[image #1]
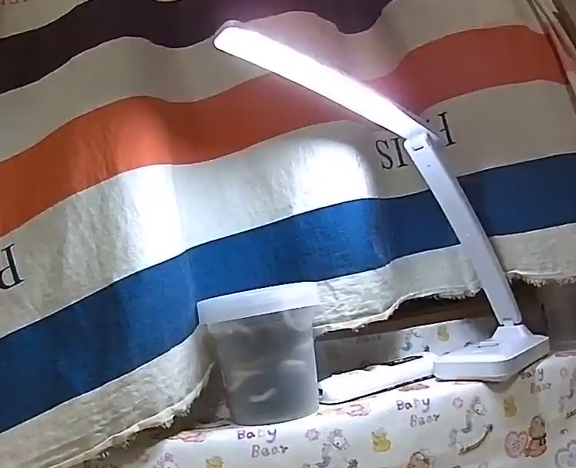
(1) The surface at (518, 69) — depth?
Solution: Approx. 16.3 inches
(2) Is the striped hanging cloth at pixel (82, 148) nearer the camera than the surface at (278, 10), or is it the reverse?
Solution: The striped hanging cloth at pixel (82, 148)
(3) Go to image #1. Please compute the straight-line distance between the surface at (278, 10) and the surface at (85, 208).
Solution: Approx. 11.3 inches
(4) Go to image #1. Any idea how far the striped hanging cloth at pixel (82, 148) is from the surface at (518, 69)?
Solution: Approx. 16.2 inches
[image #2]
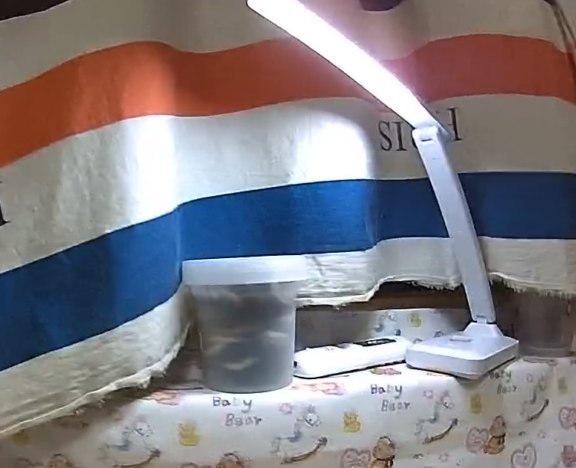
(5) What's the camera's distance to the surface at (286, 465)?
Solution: Approx. 13.2 inches
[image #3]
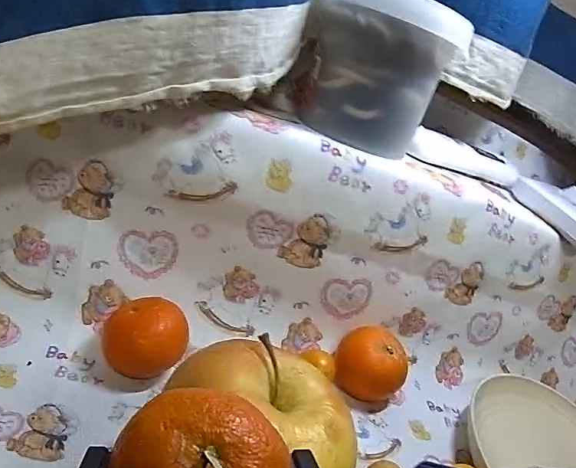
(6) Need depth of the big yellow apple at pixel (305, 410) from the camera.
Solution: Approx. 6.9 inches
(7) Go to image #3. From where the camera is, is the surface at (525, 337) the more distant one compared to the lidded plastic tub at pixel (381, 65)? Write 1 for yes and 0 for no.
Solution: 1
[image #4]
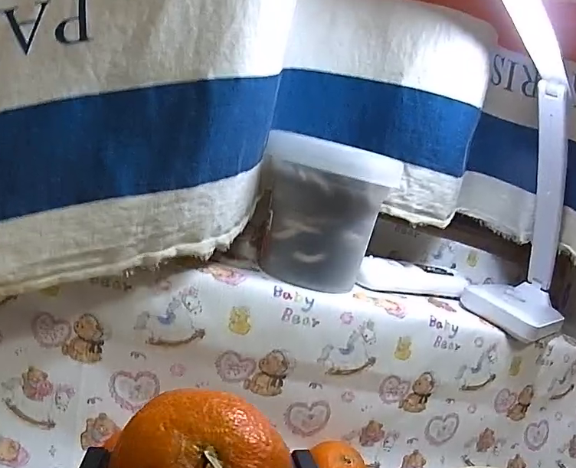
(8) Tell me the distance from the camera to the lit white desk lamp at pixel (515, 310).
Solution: Approx. 15.1 inches
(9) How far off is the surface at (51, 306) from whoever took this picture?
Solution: Approx. 11.2 inches
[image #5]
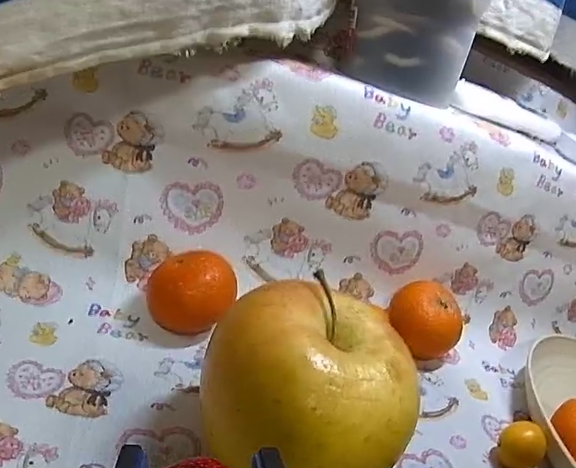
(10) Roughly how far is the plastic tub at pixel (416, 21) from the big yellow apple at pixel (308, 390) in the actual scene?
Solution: Approx. 8.9 inches
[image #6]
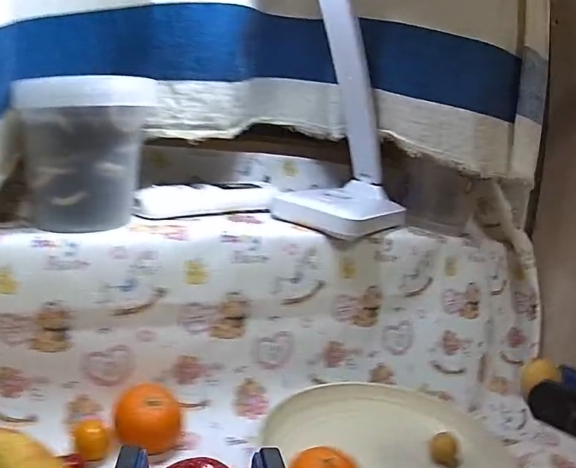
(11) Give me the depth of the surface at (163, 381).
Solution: Approx. 12.9 inches
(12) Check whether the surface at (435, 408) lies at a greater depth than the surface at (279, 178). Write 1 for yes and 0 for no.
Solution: 0
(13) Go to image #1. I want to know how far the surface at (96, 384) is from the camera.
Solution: Approx. 11.7 inches
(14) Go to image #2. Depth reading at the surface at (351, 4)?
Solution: Approx. 18.5 inches
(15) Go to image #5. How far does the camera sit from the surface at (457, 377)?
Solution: Approx. 11.3 inches
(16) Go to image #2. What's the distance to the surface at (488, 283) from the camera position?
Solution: Approx. 18.1 inches
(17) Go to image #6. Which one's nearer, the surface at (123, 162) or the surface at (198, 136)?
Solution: The surface at (123, 162)
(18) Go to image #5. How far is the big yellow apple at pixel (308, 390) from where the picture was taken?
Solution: Approx. 5.6 inches
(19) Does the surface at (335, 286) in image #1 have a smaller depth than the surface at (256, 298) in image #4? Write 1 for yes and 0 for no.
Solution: 0
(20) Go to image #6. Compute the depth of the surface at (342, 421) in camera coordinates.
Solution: Approx. 13.8 inches
